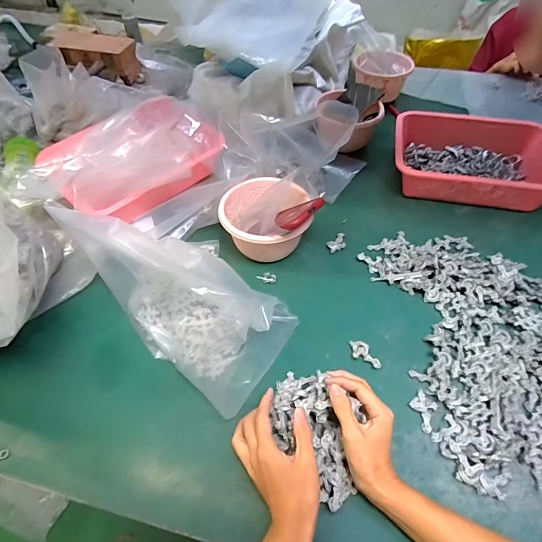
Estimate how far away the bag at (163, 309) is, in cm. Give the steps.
Edge pixels: (46, 206), (256, 387)
True size ≈ 39.5 cm
Size in pixels = √((256 − 46)² + (387 − 206)²) = 277 px
Focal length ≈ 370 px
Depth = focal length × true size ÷ size in pixels = 370 × 39.5 ÷ 277 = 52.8 cm
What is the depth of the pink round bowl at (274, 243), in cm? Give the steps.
Edge pixels: (218, 217), (313, 217)
True size ≈ 16.0 cm
Size in pixels = 313 − 218 = 95 px
Depth = focal length × true size ÷ size in pixels = 370 × 16.0 ÷ 95 = 62.3 cm
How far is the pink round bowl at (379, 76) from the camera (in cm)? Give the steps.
Edge pixels: (352, 66), (415, 66)
True size ≈ 16.0 cm
Size in pixels = 415 − 352 = 63 px
Depth = focal length × true size ÷ size in pixels = 370 × 16.0 ÷ 63 = 94.0 cm
